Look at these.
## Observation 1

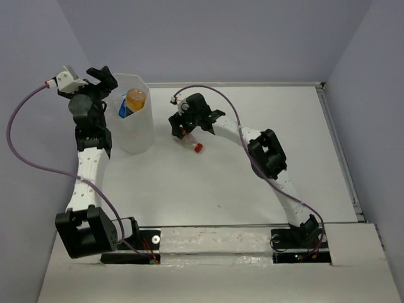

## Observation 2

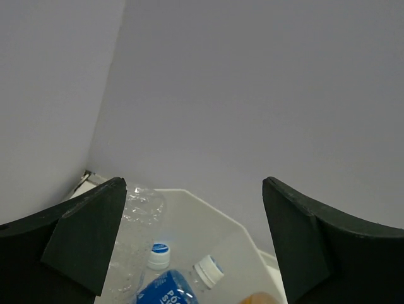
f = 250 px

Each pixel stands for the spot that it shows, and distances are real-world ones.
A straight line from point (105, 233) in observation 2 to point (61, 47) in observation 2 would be 12.1 inches long.
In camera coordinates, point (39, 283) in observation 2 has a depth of 2.9 inches.
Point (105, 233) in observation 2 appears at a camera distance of 4.7 inches.
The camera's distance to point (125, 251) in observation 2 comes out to 11.9 inches.
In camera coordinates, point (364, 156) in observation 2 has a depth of 19.7 inches.
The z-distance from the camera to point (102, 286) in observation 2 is 4.6 inches.
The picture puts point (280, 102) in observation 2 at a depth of 18.7 inches.
